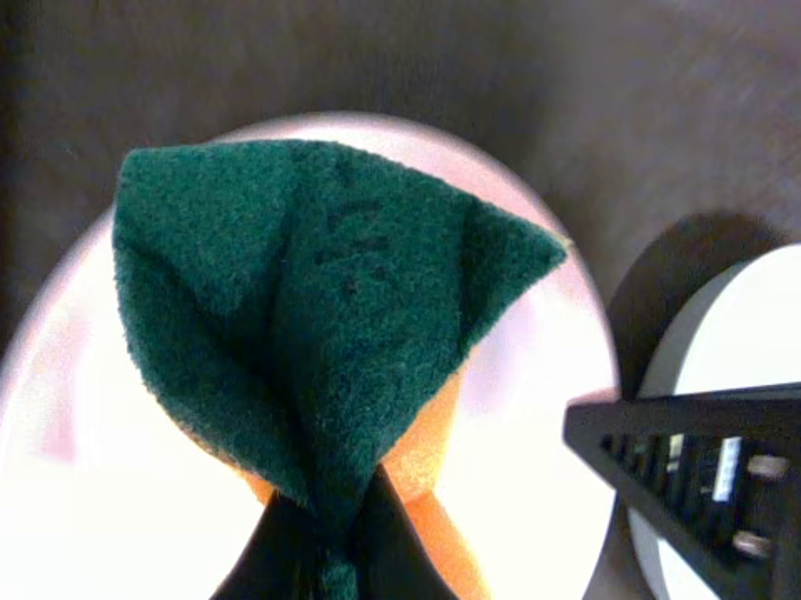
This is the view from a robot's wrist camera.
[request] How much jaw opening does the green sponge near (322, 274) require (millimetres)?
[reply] The green sponge near (322, 274): about 64mm.
